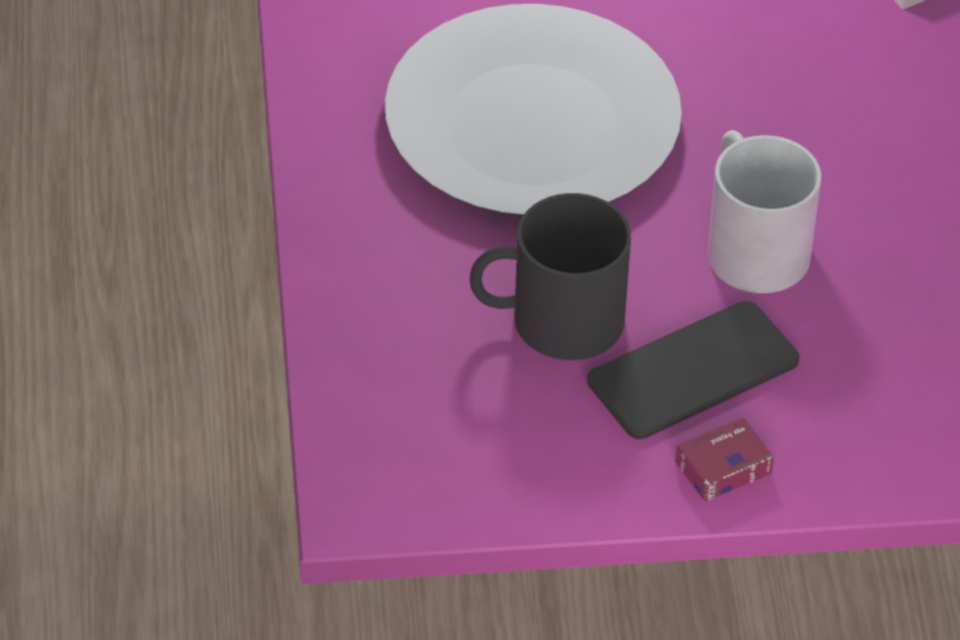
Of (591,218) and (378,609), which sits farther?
(378,609)

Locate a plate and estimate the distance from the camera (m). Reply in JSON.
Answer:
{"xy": [532, 107], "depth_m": 3.019}

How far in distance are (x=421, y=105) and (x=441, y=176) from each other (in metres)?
0.089

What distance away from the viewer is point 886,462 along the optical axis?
2778mm

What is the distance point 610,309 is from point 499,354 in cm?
9.8

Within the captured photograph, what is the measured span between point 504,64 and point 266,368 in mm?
843

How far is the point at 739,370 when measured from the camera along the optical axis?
2.826 m

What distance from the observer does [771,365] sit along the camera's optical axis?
9.284 feet

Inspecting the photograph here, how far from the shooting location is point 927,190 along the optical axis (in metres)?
2.970

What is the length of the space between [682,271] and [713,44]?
10.41 inches

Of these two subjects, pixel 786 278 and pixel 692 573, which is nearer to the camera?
pixel 786 278

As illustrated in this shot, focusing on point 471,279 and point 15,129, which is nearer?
point 471,279

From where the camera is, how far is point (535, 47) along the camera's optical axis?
305.9cm

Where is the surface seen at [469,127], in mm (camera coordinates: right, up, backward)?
(-9, 160, -3002)

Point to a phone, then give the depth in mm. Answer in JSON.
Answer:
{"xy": [692, 369], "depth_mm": 2825}

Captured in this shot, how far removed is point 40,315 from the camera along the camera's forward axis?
385.4cm

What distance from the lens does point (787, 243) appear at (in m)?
2.852

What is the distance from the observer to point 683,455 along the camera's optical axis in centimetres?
275.3

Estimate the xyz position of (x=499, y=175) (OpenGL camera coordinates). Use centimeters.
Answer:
(1.6, 11.9, -296.6)
